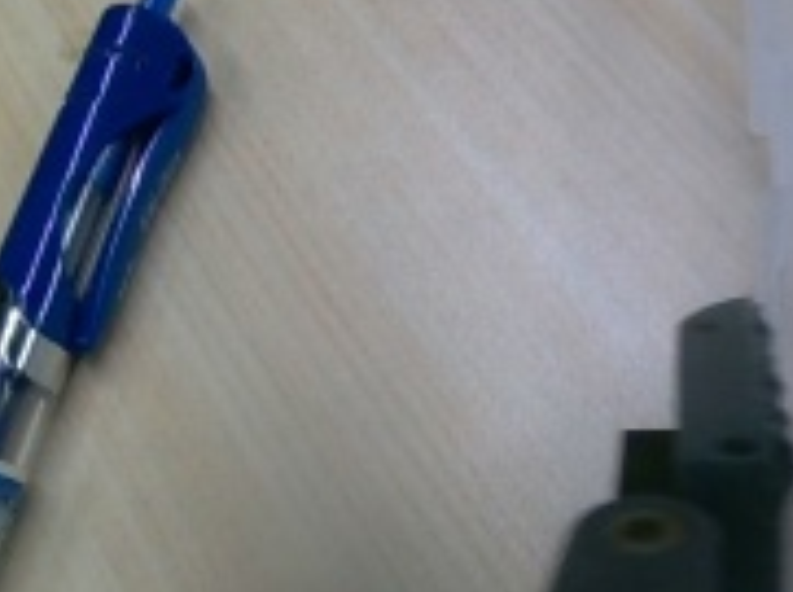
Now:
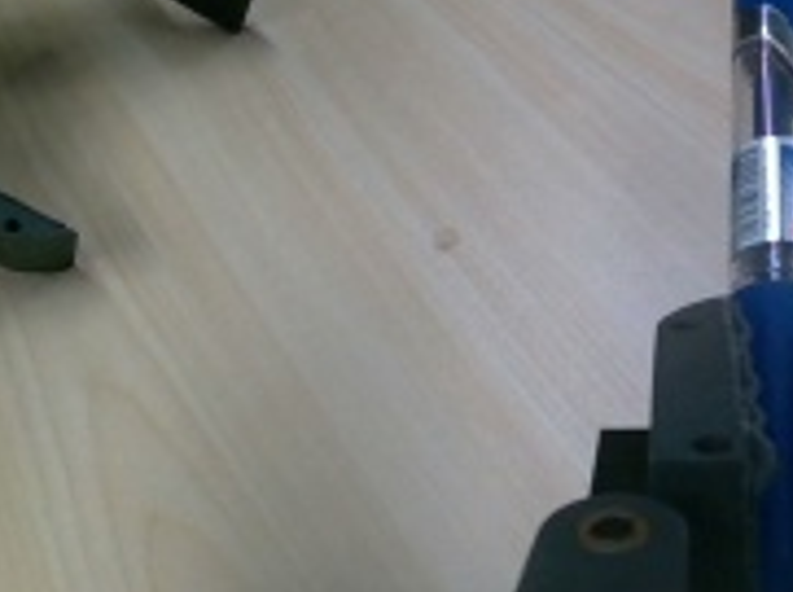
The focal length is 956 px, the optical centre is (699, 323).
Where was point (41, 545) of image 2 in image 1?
out of view
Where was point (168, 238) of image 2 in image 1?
out of view
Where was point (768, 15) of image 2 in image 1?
moved
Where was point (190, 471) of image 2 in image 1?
out of view
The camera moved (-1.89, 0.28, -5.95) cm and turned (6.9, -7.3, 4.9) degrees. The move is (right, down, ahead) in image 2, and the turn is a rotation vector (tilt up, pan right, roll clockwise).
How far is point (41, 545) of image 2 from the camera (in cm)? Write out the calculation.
In image 1: out of view, so can't triangulate
Depth by eye ≈ 18.9 cm
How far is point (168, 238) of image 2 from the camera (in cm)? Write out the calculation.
In image 1: out of view, so can't triangulate
Depth by eye ≈ 22.9 cm
